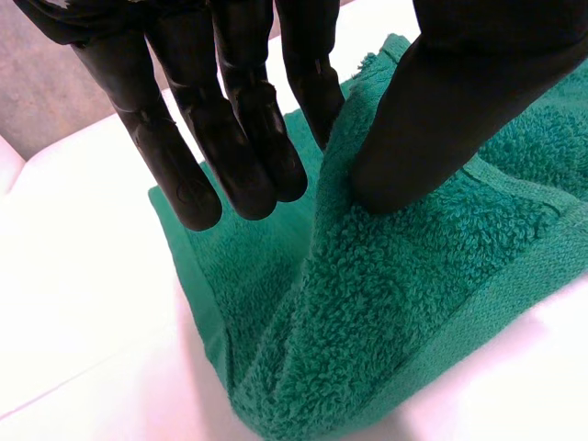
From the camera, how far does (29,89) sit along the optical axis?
56.0 cm

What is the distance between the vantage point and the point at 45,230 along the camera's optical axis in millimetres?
366

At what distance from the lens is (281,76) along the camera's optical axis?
0.494m

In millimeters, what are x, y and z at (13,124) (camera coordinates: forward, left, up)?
(575, 453, 160)

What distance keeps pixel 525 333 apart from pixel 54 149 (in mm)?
665

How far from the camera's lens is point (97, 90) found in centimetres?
60.2

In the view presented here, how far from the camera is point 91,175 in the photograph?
17.49 inches

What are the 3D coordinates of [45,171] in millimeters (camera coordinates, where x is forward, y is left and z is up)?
(506, 353, 74)

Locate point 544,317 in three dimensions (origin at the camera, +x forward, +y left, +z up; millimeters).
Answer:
(158, -110, -41)

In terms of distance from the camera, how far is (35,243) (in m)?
0.351

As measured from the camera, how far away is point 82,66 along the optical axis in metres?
0.576

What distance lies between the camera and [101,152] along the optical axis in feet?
1.624

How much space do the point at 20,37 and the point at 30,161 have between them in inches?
7.06

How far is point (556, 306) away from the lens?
16.0 cm
